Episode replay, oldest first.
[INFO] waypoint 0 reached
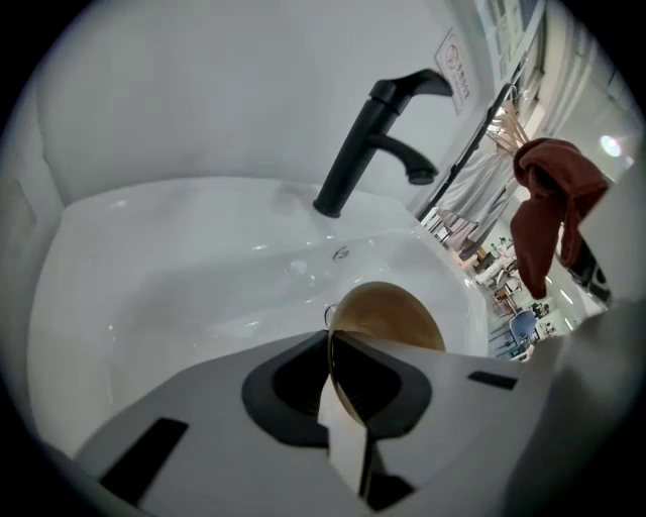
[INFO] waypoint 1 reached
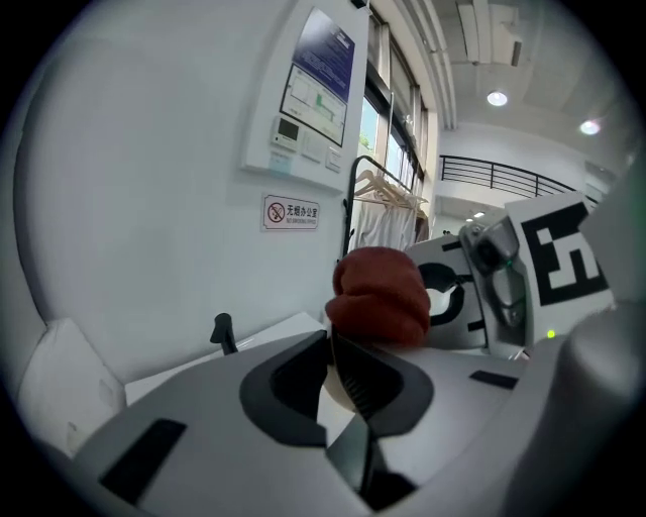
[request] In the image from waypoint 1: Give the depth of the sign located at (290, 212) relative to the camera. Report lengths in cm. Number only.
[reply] 51.8
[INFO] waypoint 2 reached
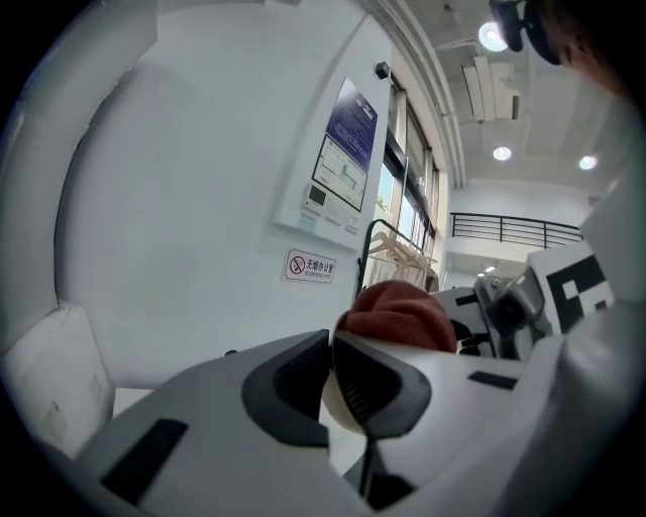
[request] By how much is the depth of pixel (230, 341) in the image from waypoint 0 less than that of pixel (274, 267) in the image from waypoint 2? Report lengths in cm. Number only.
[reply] 32.8
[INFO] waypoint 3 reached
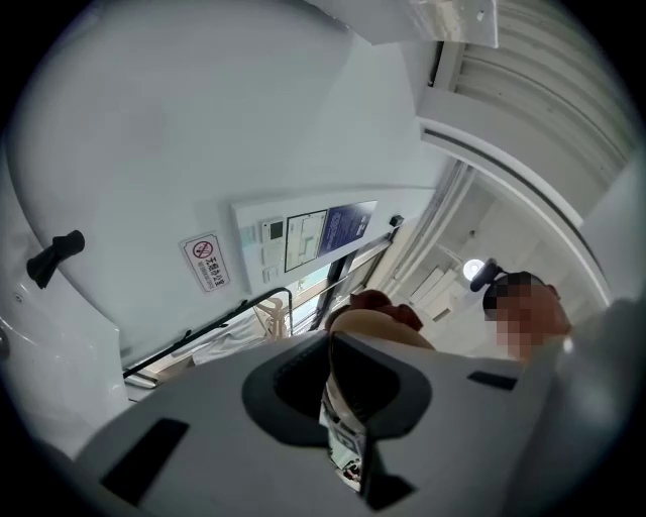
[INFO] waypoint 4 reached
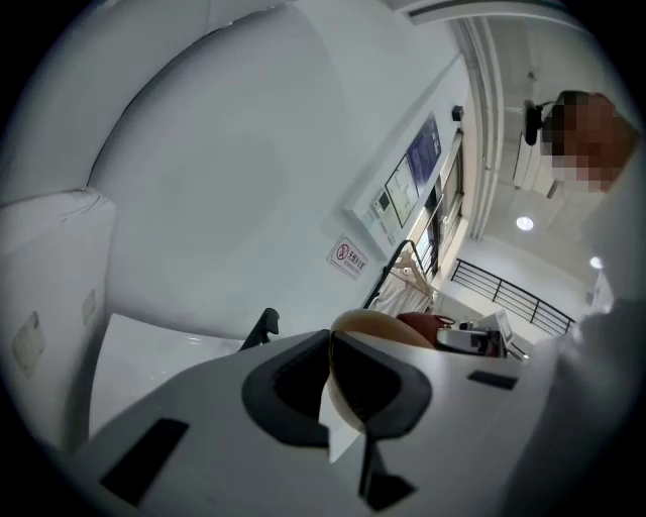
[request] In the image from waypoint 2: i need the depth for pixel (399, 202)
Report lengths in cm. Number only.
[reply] 156.3
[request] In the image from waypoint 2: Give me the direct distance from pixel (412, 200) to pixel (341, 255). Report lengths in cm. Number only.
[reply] 196.4
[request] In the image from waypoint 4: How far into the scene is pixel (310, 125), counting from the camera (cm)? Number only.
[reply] 32.4
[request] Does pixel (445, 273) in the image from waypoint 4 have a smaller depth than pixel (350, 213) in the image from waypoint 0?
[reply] nope
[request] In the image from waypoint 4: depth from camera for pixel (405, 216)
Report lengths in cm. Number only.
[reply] 71.1
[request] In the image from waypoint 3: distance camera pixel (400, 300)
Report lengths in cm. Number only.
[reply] 424.1
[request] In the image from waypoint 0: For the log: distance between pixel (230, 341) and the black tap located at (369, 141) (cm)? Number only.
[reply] 29.5
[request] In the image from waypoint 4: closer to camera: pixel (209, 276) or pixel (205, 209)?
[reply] pixel (205, 209)
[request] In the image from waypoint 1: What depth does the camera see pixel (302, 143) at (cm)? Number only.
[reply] 41.1
